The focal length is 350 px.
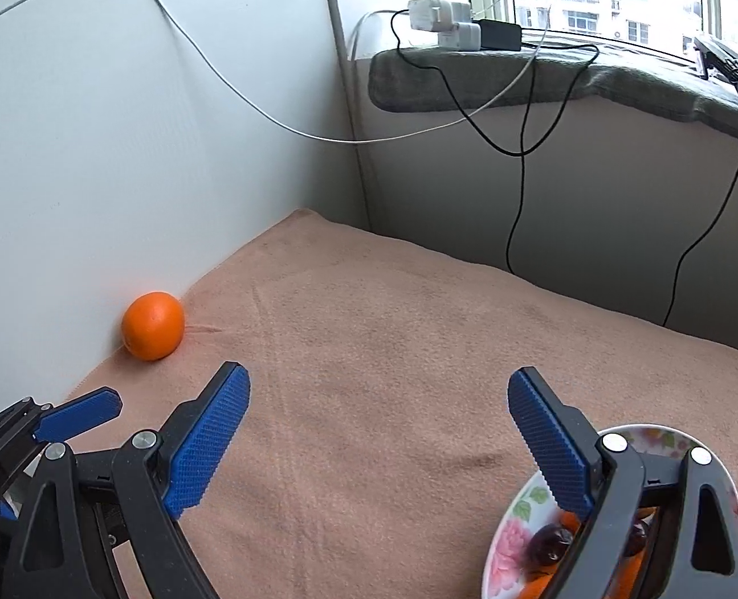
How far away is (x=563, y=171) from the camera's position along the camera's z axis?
335 millimetres

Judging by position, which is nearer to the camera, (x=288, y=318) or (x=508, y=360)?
(x=508, y=360)

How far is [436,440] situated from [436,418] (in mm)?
18

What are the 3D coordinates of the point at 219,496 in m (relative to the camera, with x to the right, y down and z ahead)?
(-0.107, 0.143, 0.207)

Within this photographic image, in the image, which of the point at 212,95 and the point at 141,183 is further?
the point at 212,95

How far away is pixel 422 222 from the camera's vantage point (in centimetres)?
52.8

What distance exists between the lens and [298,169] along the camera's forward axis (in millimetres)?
453

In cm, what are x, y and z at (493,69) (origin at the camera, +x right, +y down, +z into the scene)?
(14.1, -25.7, 31.5)

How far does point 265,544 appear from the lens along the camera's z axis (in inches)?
7.05

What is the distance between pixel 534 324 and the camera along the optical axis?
274 mm

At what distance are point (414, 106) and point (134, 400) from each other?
475 mm

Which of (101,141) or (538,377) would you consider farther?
(101,141)

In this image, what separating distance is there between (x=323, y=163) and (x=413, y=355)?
33.8 centimetres

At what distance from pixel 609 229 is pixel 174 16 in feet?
1.758

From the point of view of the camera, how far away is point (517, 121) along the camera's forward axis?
33.7 centimetres

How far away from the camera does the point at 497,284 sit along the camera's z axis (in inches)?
12.41

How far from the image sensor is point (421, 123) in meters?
0.421
